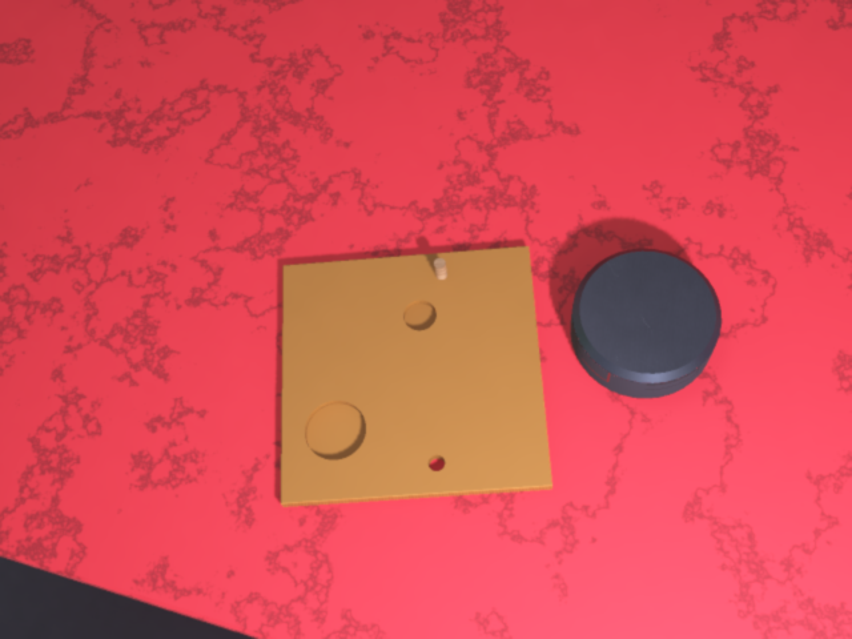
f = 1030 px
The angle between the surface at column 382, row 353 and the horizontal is 0 deg.
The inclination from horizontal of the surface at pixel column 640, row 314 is 0 deg.
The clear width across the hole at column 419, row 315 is 0.02 m.
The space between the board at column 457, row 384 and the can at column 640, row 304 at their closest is 0.02 m.
